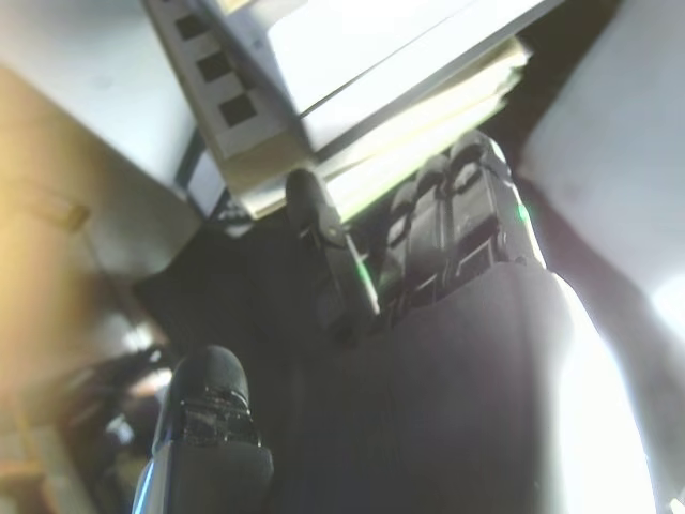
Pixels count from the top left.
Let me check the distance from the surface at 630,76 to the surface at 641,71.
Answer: 9mm
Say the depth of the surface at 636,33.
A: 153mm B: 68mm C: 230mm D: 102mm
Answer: C
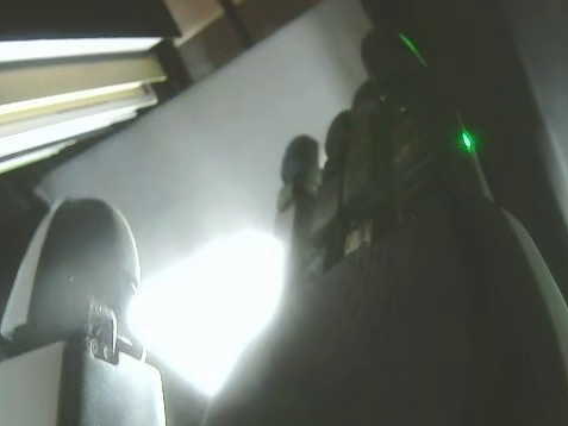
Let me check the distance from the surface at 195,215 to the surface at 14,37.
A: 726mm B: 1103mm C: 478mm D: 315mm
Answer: D
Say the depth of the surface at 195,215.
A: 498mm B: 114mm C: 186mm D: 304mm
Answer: A
